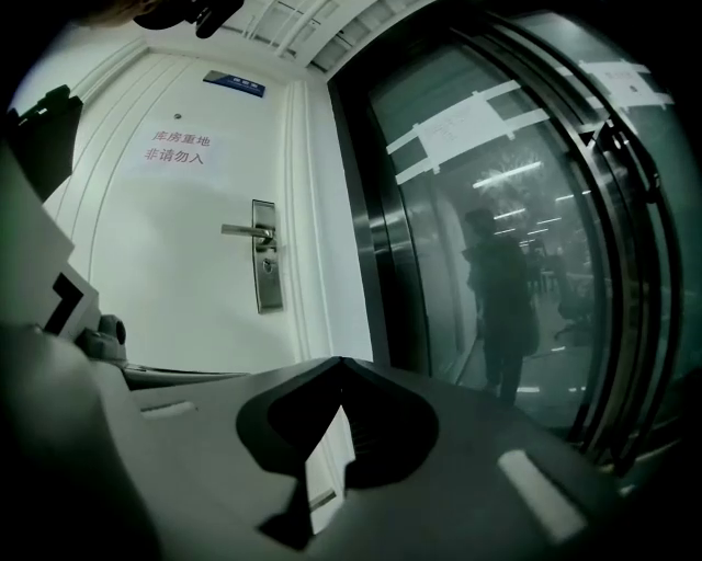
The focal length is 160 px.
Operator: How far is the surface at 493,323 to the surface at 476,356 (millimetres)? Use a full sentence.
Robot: The distance of the surface at 493,323 from the surface at 476,356 is about 130 millimeters.
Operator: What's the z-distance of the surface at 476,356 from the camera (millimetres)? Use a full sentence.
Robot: Along the camera's viewing axis, the surface at 476,356 is 457 millimeters out.
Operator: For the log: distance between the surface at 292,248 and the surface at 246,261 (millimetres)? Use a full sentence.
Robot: The segment joining the surface at 292,248 and the surface at 246,261 has a length of 134 millimeters.
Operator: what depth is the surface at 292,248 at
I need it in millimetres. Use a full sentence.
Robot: Looking through the camera, the surface at 292,248 is about 466 millimeters away.
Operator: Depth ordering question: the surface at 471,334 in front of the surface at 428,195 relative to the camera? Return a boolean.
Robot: True
